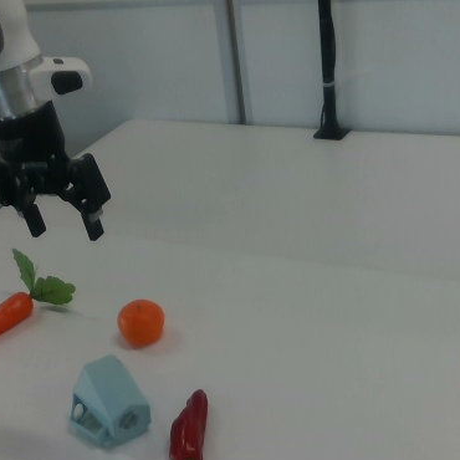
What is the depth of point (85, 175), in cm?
84.5
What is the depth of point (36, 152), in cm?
83.5
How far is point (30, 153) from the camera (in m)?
0.834
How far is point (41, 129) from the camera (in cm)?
83.0
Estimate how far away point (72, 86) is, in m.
0.821
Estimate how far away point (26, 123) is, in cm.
81.9
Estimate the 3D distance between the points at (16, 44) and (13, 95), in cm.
5.2
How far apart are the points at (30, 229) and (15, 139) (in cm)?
14.5
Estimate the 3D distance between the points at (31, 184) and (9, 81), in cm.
13.9
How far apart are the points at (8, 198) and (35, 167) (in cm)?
7.5
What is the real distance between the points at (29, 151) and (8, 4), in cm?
15.2
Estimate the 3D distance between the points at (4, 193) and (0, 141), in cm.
9.9
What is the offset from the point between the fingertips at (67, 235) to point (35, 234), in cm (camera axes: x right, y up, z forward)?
-4.3, 0.2, 1.2
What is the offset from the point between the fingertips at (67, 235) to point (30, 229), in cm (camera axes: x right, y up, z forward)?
-4.8, 0.8, 0.9
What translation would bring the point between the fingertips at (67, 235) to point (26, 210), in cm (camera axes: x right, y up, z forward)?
-5.0, 3.0, -0.2
